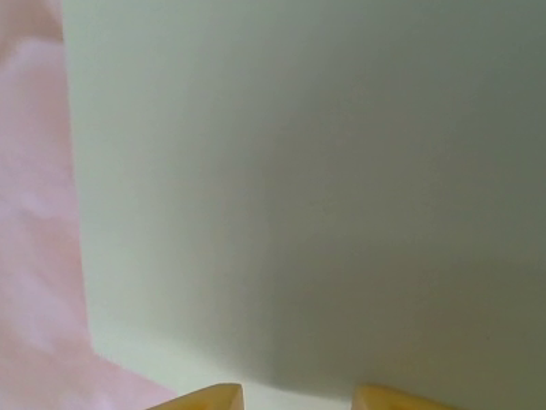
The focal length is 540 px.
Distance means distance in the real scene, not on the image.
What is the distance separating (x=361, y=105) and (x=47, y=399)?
11.5 centimetres

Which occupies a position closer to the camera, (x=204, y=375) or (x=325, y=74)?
(x=325, y=74)

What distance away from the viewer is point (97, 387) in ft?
0.410

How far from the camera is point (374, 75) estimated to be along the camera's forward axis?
6.8cm

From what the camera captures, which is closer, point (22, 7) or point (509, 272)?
point (509, 272)

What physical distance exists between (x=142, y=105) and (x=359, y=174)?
0.037 m

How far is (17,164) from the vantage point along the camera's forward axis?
10.8cm

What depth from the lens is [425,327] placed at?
7.8 cm

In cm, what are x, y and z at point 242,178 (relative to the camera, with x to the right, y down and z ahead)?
(-0.5, -0.4, 8.3)

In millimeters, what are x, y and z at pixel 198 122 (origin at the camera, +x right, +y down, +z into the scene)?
(-11, -13, 83)

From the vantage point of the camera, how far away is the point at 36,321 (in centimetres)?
12.7

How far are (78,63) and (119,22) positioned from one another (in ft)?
0.040

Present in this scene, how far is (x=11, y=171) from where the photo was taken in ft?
0.359

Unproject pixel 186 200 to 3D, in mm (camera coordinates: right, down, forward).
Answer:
(-14, -1, 90)

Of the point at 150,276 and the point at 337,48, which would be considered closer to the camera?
the point at 337,48

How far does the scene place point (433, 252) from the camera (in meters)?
0.073

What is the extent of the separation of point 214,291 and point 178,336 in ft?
0.053

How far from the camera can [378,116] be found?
7.0cm

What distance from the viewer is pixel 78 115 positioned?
95 millimetres

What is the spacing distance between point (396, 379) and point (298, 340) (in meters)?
0.017
